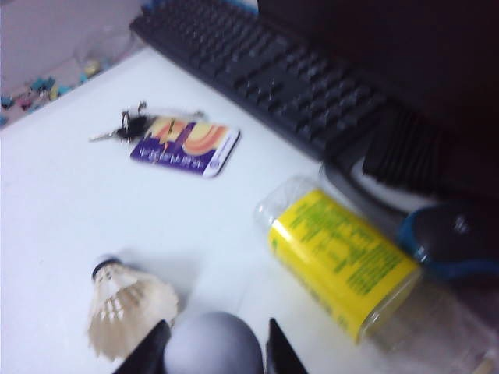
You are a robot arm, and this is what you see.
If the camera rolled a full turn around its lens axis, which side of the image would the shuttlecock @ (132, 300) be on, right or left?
left

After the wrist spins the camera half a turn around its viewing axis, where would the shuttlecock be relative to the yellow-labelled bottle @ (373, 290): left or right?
right

